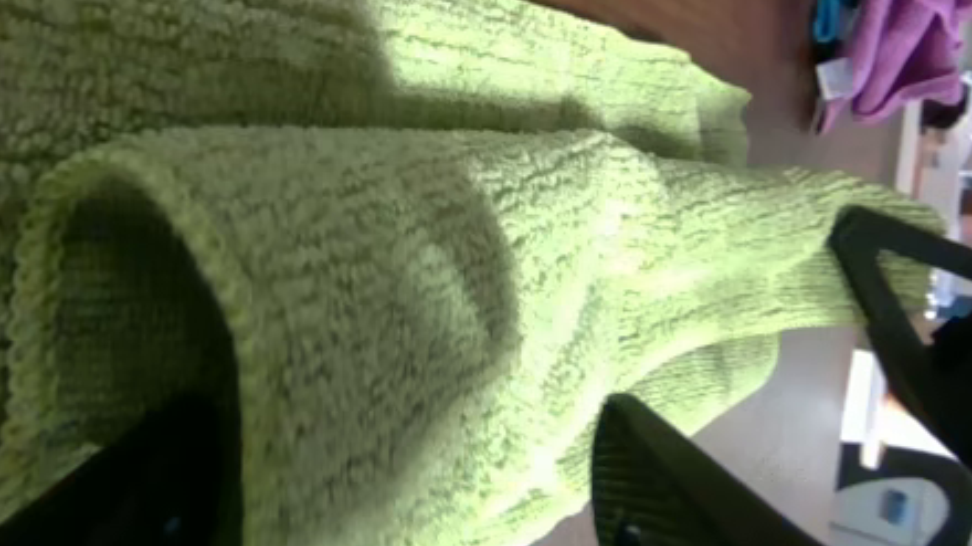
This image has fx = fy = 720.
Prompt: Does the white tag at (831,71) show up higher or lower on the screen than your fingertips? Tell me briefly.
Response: The white tag at (831,71) is higher in the frame.

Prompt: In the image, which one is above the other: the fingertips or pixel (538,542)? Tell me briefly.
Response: In the image, the fingertips are above pixel (538,542).

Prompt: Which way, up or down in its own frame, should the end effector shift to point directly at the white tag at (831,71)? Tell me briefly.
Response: It's down.

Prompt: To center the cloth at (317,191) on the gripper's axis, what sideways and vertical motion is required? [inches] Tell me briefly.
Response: Just 0.3 in to the left and 1.3 in up.

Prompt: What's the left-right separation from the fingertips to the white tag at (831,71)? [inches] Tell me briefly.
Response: Approximately 10.0 in to the right.

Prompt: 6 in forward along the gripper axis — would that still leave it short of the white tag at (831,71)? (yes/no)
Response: yes

